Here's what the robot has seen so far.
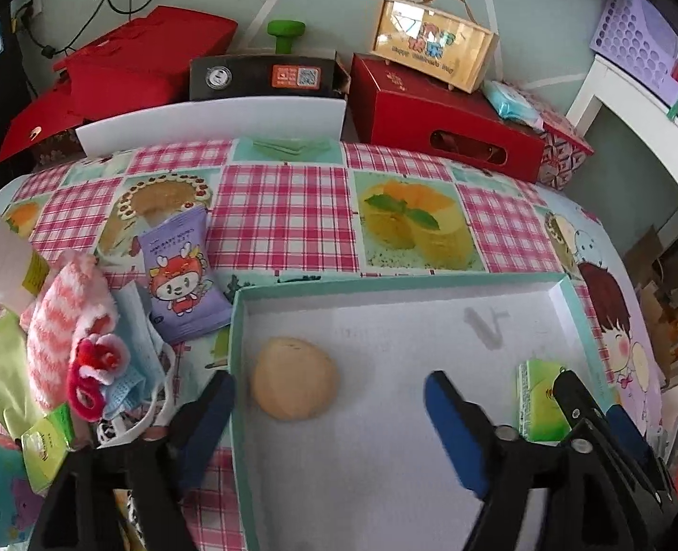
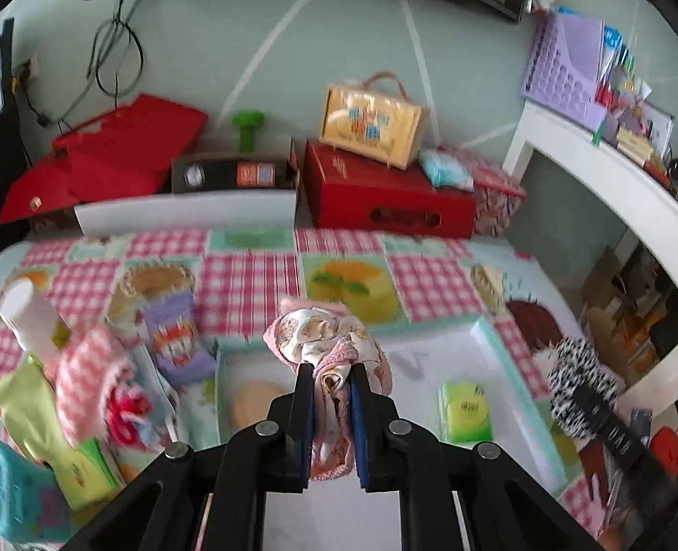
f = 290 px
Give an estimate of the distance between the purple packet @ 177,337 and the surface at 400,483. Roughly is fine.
25 centimeters
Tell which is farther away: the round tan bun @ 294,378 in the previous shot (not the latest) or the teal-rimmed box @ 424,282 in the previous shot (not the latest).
The teal-rimmed box
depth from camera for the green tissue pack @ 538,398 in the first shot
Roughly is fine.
15 centimeters
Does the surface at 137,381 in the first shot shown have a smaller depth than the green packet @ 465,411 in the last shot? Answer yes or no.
Yes
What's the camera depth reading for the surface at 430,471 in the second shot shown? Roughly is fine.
5 centimeters
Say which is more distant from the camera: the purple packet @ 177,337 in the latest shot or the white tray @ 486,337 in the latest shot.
The white tray
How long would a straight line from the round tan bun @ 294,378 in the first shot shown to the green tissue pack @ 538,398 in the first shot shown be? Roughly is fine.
17 centimeters
